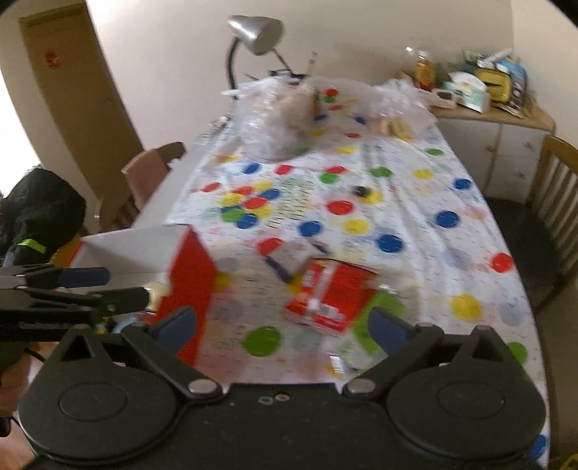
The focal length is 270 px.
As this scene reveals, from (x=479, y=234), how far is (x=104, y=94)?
273.2cm

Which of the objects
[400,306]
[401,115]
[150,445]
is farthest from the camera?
[401,115]

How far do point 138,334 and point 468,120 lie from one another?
903 millimetres

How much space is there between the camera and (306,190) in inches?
19.99

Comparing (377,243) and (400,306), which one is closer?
(400,306)

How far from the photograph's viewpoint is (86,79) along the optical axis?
1.48m

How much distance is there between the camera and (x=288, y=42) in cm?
77.2

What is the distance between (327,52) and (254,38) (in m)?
0.35

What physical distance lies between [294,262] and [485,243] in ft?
1.00

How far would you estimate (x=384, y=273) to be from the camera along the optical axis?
349mm

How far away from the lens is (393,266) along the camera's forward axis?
352 millimetres

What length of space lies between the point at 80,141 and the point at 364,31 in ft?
6.87

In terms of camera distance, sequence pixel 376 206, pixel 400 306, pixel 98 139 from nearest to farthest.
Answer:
pixel 400 306 < pixel 376 206 < pixel 98 139

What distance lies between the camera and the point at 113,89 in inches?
72.06

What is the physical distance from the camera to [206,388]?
55mm

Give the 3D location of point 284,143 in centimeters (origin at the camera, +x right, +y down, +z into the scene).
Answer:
(0.1, -23.0, 57.3)

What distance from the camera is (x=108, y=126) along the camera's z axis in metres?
1.86

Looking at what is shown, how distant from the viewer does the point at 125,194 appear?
75.7 centimetres

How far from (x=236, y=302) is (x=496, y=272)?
38.1 cm

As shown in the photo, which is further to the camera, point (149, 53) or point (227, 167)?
point (149, 53)

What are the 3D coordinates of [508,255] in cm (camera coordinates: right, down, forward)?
(34.3, 1.4, 30.6)

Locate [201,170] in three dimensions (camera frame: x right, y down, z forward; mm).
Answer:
(-207, -191, 636)

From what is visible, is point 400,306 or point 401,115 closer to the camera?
point 400,306
